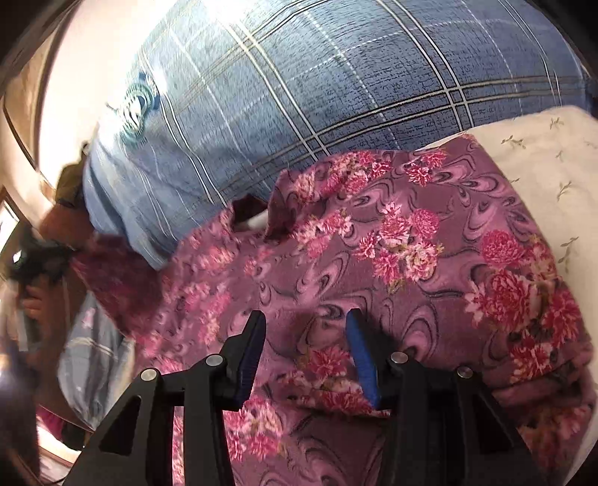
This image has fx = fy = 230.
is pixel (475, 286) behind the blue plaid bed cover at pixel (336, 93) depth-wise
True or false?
false

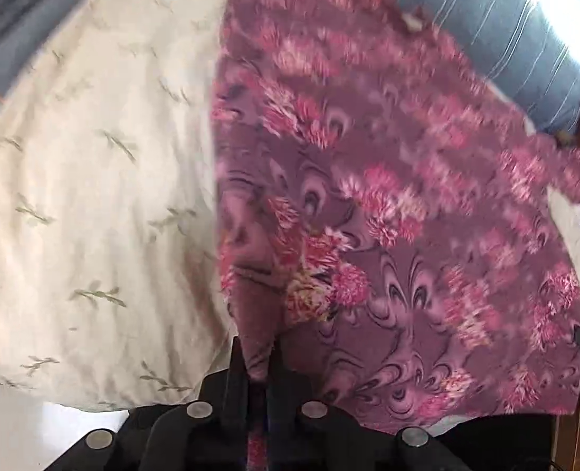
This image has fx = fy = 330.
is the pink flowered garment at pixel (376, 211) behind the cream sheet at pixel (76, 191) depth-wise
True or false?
true

